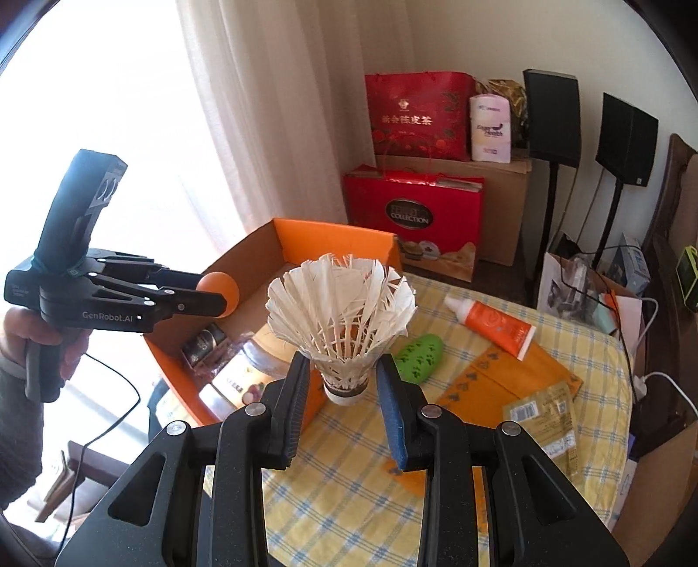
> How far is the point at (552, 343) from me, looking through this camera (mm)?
259 millimetres.
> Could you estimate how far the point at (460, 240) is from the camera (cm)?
53.9 centimetres.
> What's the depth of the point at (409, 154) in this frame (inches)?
21.8 inches.
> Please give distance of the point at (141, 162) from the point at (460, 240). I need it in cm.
63.2 centimetres.
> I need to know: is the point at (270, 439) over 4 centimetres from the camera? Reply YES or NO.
YES.
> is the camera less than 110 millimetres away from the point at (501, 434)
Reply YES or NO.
YES.
